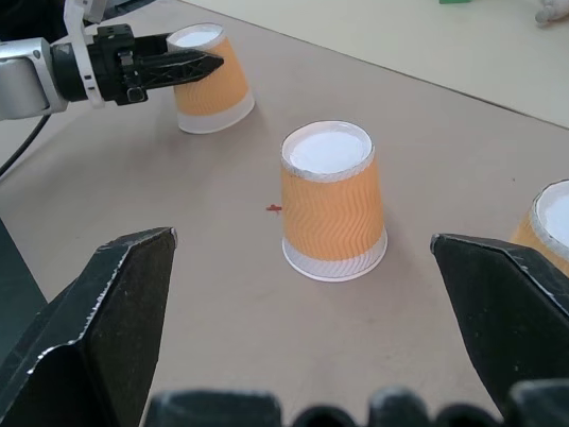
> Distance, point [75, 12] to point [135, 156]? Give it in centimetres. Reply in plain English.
Looks like 13.1 centimeters.
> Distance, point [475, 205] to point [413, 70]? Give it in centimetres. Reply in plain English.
Looks like 20.4 centimeters.
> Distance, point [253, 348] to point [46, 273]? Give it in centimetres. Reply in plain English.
Looks like 17.5 centimeters.
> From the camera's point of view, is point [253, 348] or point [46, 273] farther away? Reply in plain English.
Point [46, 273] is further away.
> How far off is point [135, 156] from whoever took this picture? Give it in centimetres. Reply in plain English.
I'd say 40.6 centimeters.
